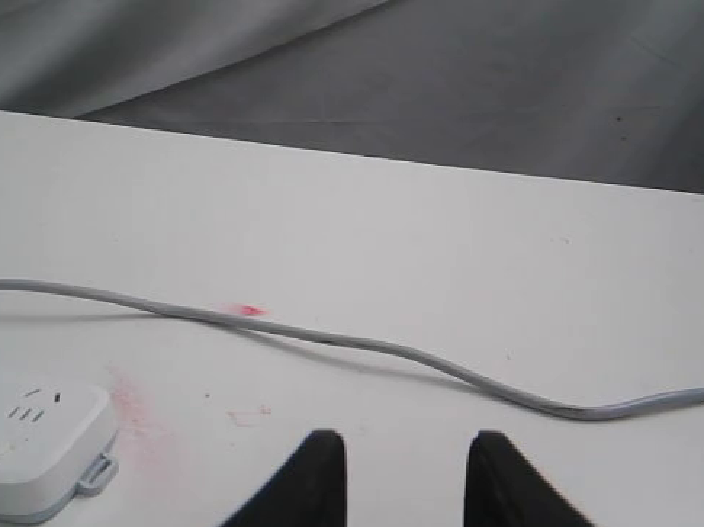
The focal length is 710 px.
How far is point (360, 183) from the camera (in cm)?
66.7
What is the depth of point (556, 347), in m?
0.454
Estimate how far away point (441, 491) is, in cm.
34.6
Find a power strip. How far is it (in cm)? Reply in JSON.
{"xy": [23, 442], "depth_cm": 31.8}
